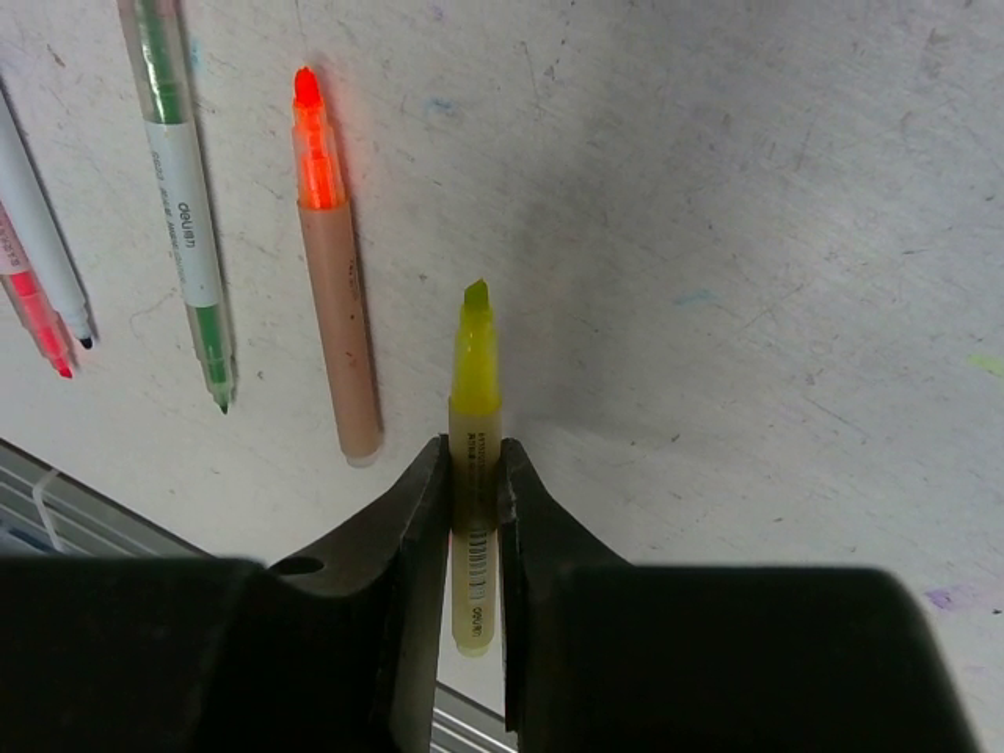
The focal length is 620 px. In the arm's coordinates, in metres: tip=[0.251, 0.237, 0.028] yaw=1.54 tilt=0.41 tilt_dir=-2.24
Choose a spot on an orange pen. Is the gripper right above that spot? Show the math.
Orange pen: pixel (325, 212)
Spot straight below the gripper: (476, 454)
Gap right in the image ~ -0.035 m
Gap up in the image ~ 0.054 m
Image right, in the arm's axes = (cos(yaw), sin(yaw)) = (cos(1.54), sin(1.54)) = (0.031, 1.000)
Image up, in the arm's axes = (-sin(yaw), cos(yaw)) = (-1.000, 0.031)
Move = gap right * image right + gap up * image up = -0.035 * (0.031, 1.000) + 0.054 * (-1.000, 0.031) = (-0.055, -0.033) m
Target = tip + move = (0.251, 0.237) + (-0.055, -0.033) = (0.196, 0.204) m
Distance to move = sqrt((-0.055)**2 + (-0.033)**2) = 0.064 m
Lined up (within 0.02 m)? 0.064 >= 0.02, so no
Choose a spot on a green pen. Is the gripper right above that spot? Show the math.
Green pen: pixel (151, 27)
Spot straight below the gripper: (476, 454)
Gap right in the image ~ -0.069 m
Gap up in the image ~ 0.087 m
Image right, in the arm's axes = (cos(yaw), sin(yaw)) = (cos(1.54), sin(1.54)) = (0.031, 1.000)
Image up, in the arm's axes = (-sin(yaw), cos(yaw)) = (-1.000, 0.031)
Move = gap right * image right + gap up * image up = -0.069 * (0.031, 1.000) + 0.087 * (-1.000, 0.031) = (-0.089, -0.066) m
Target = tip + move = (0.251, 0.237) + (-0.089, -0.066) = (0.162, 0.171) m
Distance to move = sqrt((-0.089)**2 + (-0.066)**2) = 0.111 m
Lined up (within 0.02 m)? 0.111 >= 0.02, so no
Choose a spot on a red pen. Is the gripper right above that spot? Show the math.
Red pen: pixel (40, 320)
Spot straight below the gripper: (476, 454)
Gap right in the image ~ -0.152 m
Gap up in the image ~ 0.002 m
Image right, in the arm's axes = (cos(yaw), sin(yaw)) = (cos(1.54), sin(1.54)) = (0.031, 1.000)
Image up, in the arm's axes = (-sin(yaw), cos(yaw)) = (-1.000, 0.031)
Move = gap right * image right + gap up * image up = -0.152 * (0.031, 1.000) + 0.002 * (-1.000, 0.031) = (-0.007, -0.152) m
Target = tip + move = (0.251, 0.237) + (-0.007, -0.152) = (0.244, 0.085) m
Distance to move = sqrt((-0.007)**2 + (-0.152)**2) = 0.152 m
Lined up (within 0.02 m)? 0.152 >= 0.02, so no
